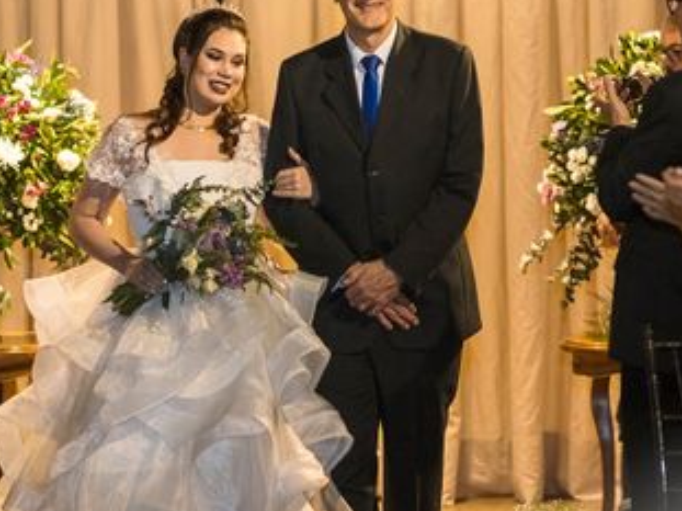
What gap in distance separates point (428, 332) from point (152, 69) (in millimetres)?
3611

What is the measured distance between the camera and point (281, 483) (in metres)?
6.32

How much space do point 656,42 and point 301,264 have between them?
173cm

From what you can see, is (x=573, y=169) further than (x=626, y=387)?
Yes

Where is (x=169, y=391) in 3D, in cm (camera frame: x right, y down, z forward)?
(-44, 35, 636)

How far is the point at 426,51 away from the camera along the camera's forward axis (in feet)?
22.3

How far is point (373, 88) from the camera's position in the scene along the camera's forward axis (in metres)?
6.77

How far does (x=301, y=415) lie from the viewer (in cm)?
647

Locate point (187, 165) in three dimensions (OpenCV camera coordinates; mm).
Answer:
(-416, -244, 6663)

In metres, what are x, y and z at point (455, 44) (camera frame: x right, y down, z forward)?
(0.32, -0.59, 6.87)

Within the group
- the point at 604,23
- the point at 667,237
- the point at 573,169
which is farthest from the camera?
the point at 604,23

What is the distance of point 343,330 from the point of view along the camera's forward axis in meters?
6.66

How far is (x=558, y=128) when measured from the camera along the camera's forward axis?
799 cm

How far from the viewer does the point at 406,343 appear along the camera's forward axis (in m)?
6.66

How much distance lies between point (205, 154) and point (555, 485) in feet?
12.5

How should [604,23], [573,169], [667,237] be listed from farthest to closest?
[604,23], [573,169], [667,237]

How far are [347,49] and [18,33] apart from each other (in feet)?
11.7

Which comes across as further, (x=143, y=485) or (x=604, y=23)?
(x=604, y=23)

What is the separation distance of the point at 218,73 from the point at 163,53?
133 inches

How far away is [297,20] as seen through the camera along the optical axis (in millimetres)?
9956

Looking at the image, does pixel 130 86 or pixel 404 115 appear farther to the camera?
pixel 130 86

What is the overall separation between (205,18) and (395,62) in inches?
21.3

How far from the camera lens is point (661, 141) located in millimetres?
5737
